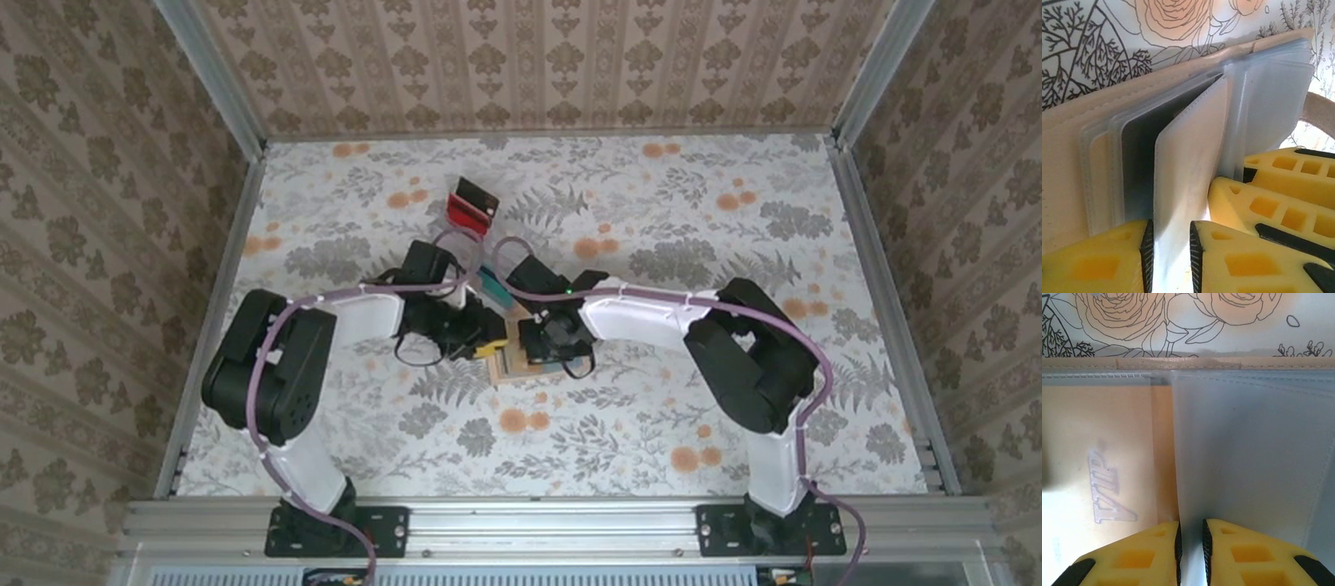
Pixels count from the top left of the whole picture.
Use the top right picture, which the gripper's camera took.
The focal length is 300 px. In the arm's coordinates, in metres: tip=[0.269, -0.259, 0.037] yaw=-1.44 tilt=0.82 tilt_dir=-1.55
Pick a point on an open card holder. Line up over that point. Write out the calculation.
Open card holder: pixel (1050, 162)
Spot straight below the gripper: (1142, 210)
Error right in the image ≈ -0.024 m
Error up in the image ≈ 0.032 m
Image right, in the arm's axes = (cos(yaw), sin(yaw)) = (cos(-1.44), sin(-1.44)) = (0.130, -0.991)
Image up, in the arm's axes = (-sin(yaw), cos(yaw)) = (0.991, 0.130)
Move = error right × image right + error up × image up = -0.024 × (0.130, -0.991) + 0.032 × (0.991, 0.130) = (0.029, 0.028) m
Goal = tip + move = (0.269, -0.259) + (0.029, 0.028) = (0.298, -0.231) m
Distance to move = √(0.029² + 0.028²) = 0.040 m
Lined up to begin with (within 0.02 m)? 0.040 ≥ 0.02, so no
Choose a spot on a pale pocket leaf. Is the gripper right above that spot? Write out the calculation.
Pale pocket leaf: pixel (1187, 147)
Spot straight below the gripper: (1142, 210)
Error right in the image ≈ 0.019 m
Error up in the image ≈ 0.018 m
Image right, in the arm's axes = (cos(yaw), sin(yaw)) = (cos(-1.44), sin(-1.44)) = (0.130, -0.991)
Image up, in the arm's axes = (-sin(yaw), cos(yaw)) = (0.991, 0.130)
Move = error right × image right + error up × image up = 0.019 × (0.130, -0.991) + 0.018 × (0.991, 0.130) = (0.020, -0.016) m
Goal = tip + move = (0.269, -0.259) + (0.020, -0.016) = (0.289, -0.275) m
Distance to move = √(0.020² + (-0.016)²) = 0.026 m
Lined up (within 0.02 m)? 0.026 ≥ 0.02, so no
